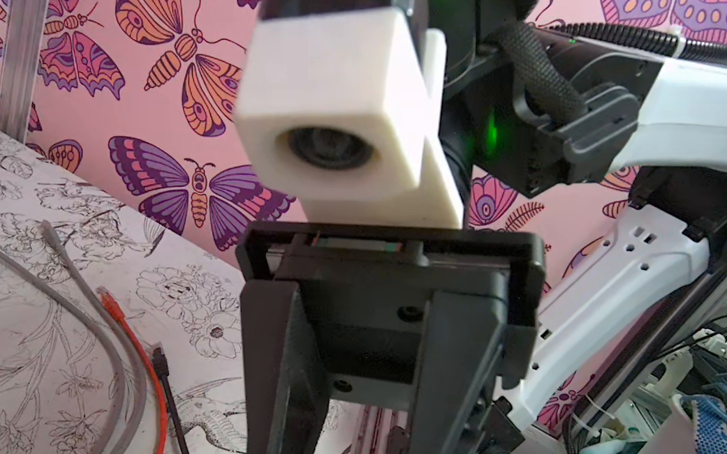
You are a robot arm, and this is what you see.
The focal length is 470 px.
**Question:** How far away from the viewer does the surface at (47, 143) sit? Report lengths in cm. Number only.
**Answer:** 77.0

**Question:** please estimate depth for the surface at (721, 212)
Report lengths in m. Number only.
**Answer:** 0.388

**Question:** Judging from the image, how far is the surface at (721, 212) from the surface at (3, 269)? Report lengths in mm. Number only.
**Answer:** 648

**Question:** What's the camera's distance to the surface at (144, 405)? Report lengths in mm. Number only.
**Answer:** 397

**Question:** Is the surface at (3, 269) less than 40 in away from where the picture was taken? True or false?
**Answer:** True

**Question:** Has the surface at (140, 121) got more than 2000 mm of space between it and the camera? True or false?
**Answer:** False

